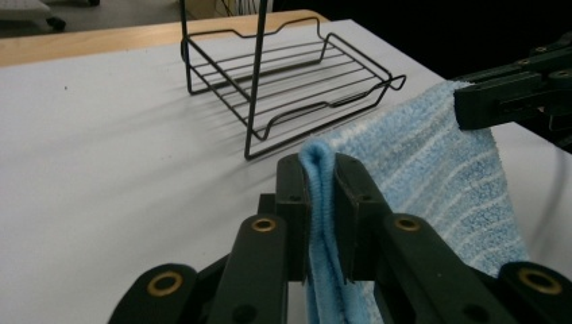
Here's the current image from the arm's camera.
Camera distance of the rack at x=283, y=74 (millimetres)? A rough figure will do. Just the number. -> 371
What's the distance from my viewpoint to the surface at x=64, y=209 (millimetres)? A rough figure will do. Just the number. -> 197
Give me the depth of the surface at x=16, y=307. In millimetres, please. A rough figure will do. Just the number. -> 156
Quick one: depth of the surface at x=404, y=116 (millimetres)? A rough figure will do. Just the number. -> 122
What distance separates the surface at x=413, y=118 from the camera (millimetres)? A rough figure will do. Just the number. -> 125
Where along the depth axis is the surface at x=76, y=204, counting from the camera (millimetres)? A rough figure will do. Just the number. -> 201
